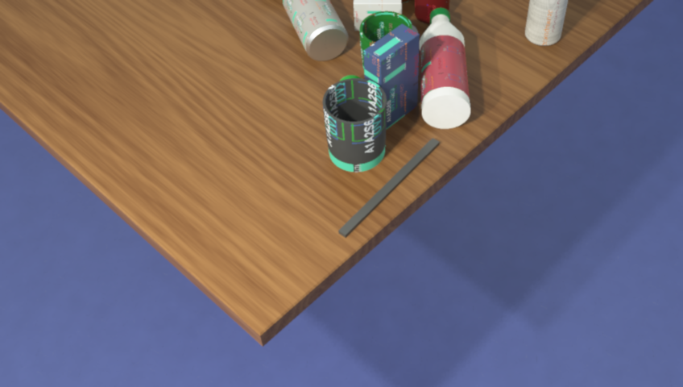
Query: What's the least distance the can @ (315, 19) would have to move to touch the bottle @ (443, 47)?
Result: 104 millimetres
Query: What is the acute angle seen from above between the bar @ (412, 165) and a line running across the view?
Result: 50 degrees
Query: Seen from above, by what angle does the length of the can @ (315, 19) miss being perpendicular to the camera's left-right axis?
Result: 16 degrees
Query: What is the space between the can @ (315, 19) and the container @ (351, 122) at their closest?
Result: 141 millimetres
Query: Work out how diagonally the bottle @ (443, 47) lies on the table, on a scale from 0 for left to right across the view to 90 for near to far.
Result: 88 degrees
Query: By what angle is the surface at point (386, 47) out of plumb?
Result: 90 degrees
